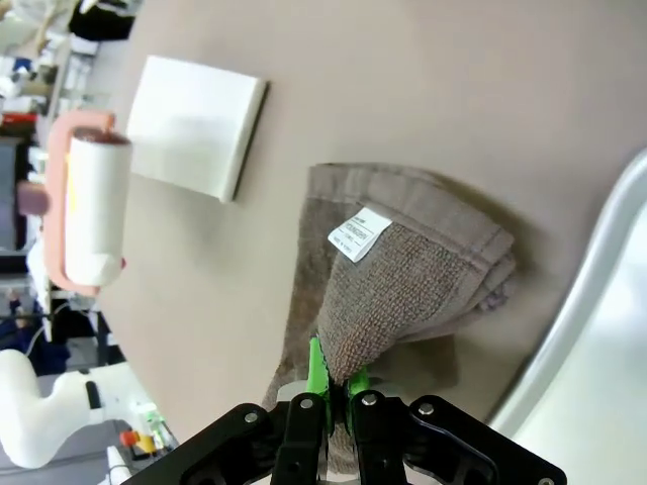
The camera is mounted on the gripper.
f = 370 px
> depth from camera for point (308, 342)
216 mm
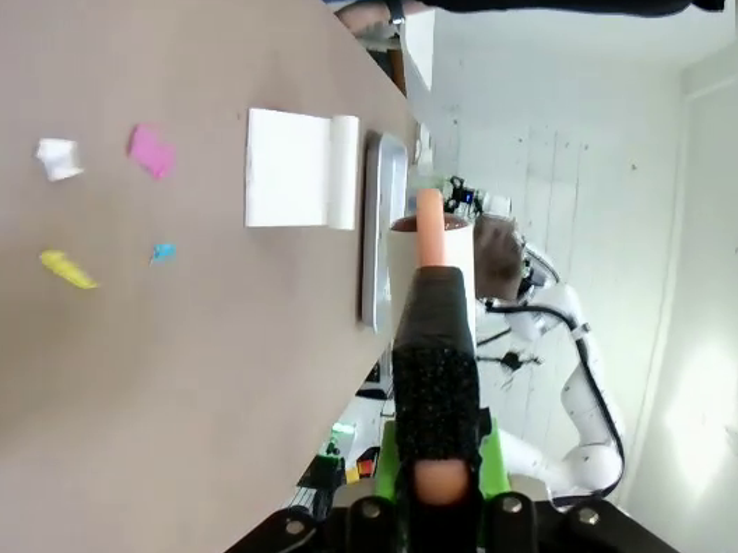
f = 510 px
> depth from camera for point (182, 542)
342 mm
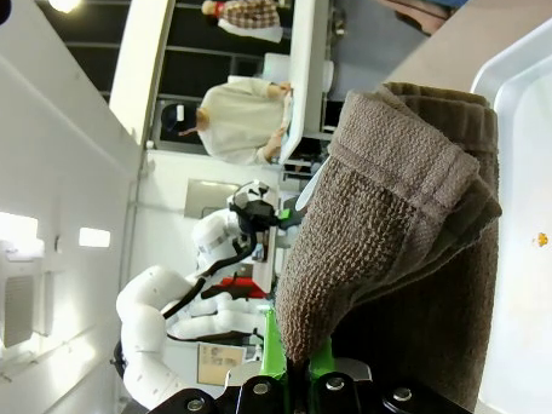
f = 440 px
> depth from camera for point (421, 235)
106 mm
